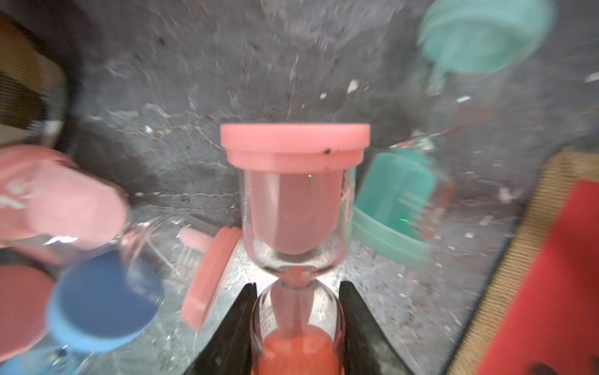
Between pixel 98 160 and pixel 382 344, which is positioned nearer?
pixel 382 344

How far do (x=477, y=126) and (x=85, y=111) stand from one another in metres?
0.208

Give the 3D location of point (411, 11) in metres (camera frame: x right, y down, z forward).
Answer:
(0.057, -0.079, 0.105)

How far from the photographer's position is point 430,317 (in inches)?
5.27

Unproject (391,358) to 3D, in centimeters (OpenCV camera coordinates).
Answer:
(2.7, 4.9, 6.1)

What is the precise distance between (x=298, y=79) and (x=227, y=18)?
0.144 ft

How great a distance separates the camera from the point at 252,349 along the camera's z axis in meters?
0.074

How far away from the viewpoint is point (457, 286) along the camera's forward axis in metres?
0.131

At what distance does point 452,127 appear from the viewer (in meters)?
0.115

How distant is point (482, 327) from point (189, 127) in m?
0.208

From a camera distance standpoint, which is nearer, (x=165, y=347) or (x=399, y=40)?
(x=399, y=40)

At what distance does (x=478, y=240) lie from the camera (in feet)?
0.414

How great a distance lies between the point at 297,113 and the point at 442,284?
131 mm

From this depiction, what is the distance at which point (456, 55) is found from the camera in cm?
9.5

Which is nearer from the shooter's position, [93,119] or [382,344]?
[382,344]

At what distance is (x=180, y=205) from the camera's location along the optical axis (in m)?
0.117

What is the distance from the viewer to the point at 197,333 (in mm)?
131
